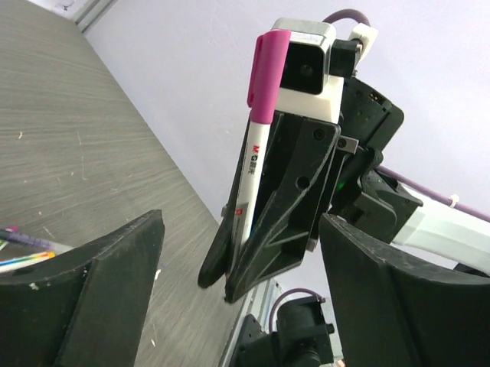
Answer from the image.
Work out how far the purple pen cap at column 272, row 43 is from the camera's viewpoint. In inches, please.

5 inches

